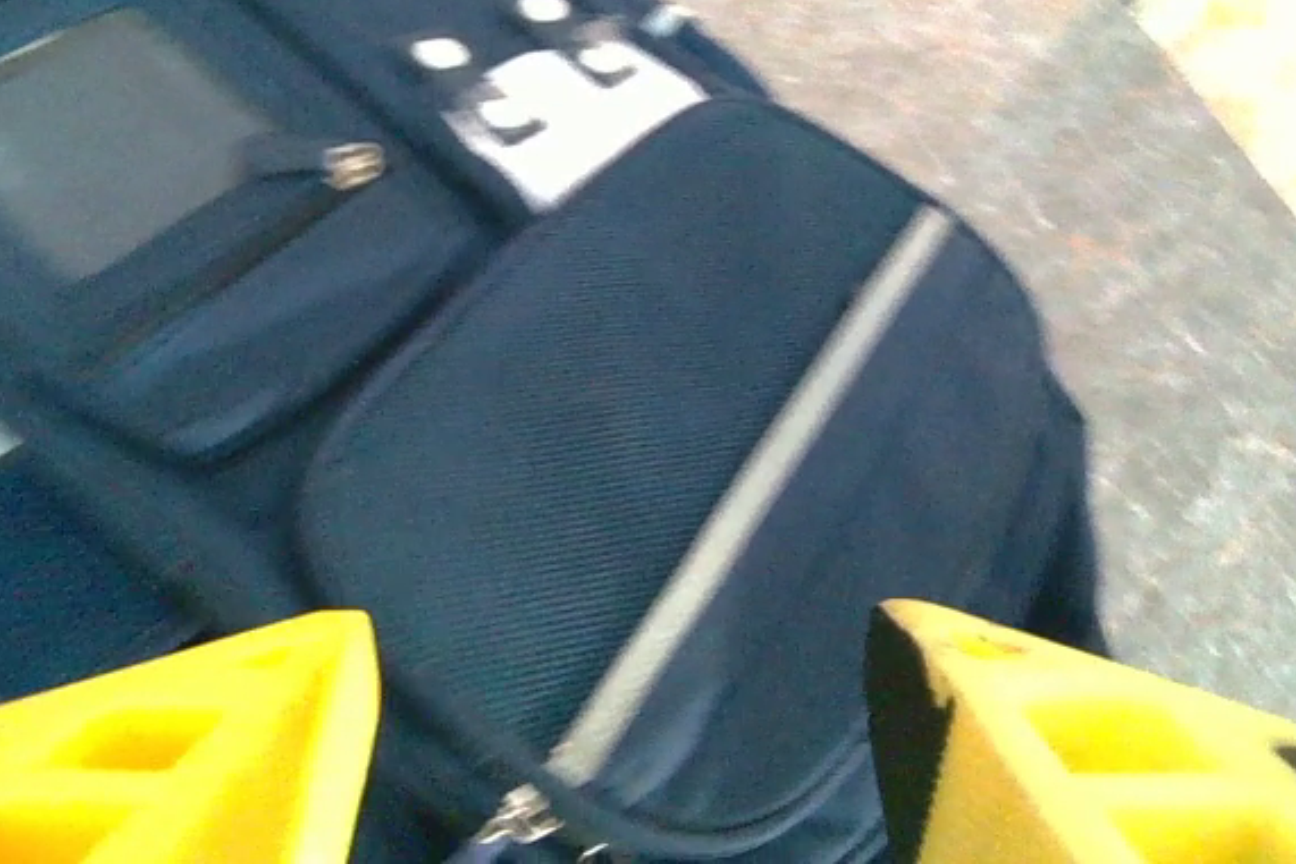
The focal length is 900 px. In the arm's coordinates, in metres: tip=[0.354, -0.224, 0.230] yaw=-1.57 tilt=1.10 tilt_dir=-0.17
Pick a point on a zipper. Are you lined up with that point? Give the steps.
Zipper: pixel (525, 819)
Spot straight below the gripper: (418, 823)
Gap right in the image ~ 0.023 m
Gap up in the image ~ 0.000 m
Image right, in the arm's axes = (cos(yaw), sin(yaw)) = (cos(-1.57), sin(-1.57)) = (0.001, -1.000)
Image up, in the arm's axes = (-sin(yaw), cos(yaw)) = (1.000, 0.001)
Move = gap right * image right + gap up * image up = 0.023 * (0.001, -1.000) + 0.000 * (1.000, 0.001) = (0.000, -0.023) m
Target = tip + move = (0.354, -0.224) + (0.000, -0.023) = (0.354, -0.247) m
Length of the move = sqrt(0.000**2 + (-0.023)**2) = 0.023 m
Lined up (within 0.02 m)? 0.023 >= 0.02, so no
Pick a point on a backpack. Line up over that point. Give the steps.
Backpack: pixel (382, 268)
Spot straight below the gripper: (418, 823)
Gap right in the image ~ -0.032 m
Gap up in the image ~ 0.141 m
Image right, in the arm's axes = (cos(yaw), sin(yaw)) = (cos(-1.57), sin(-1.57)) = (0.001, -1.000)
Image up, in the arm's axes = (-sin(yaw), cos(yaw)) = (1.000, 0.001)
Move = gap right * image right + gap up * image up = -0.032 * (0.001, -1.000) + 0.141 * (1.000, 0.001) = (0.141, 0.032) m
Target = tip + move = (0.354, -0.224) + (0.141, 0.032) = (0.495, -0.192) m
Length of the move = sqrt(0.141**2 + 0.032**2) = 0.145 m
Lined up before moving (within 0.02 m)? 0.145 >= 0.02, so no
